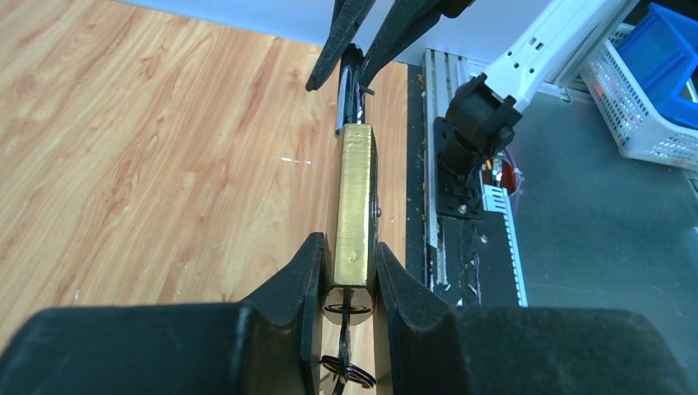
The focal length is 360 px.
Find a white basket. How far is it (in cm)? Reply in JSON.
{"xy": [653, 140], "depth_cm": 59.8}
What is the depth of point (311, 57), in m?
0.65
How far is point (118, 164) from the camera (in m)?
0.46
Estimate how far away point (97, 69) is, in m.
0.54
